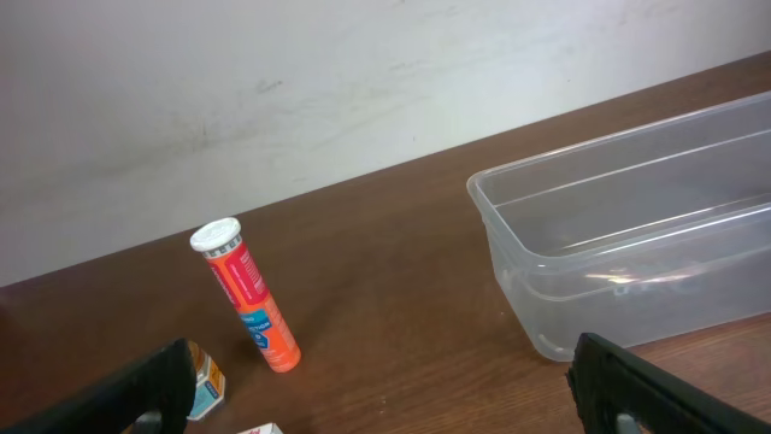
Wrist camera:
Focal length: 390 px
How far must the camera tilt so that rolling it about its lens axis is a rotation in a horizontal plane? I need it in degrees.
61
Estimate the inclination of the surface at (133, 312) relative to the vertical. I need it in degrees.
90
